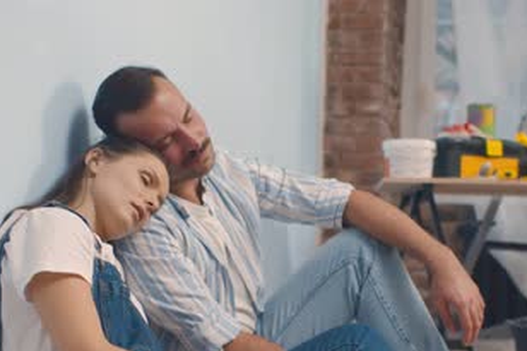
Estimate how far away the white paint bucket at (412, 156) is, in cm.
260.4
